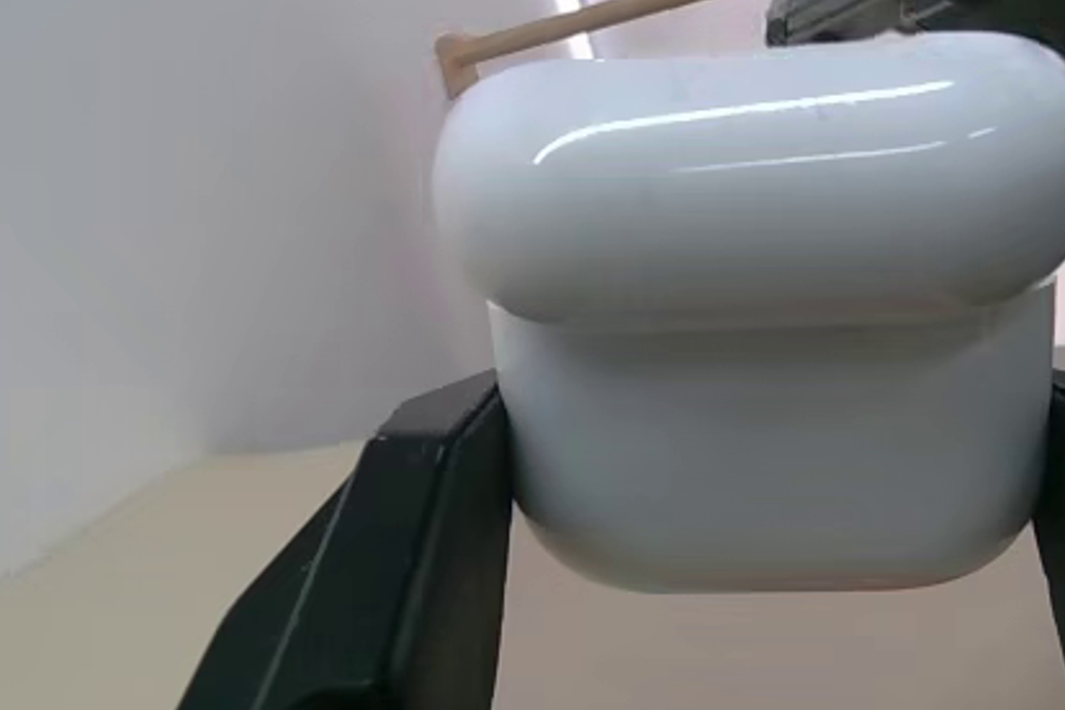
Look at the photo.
Q1. What's the small glossy white rounded case at 760,309's width? A rough figure will do.
A1. 5cm

Q2. How far back from the lens is the small glossy white rounded case at 760,309? A rough figure will do.
A2. 8cm

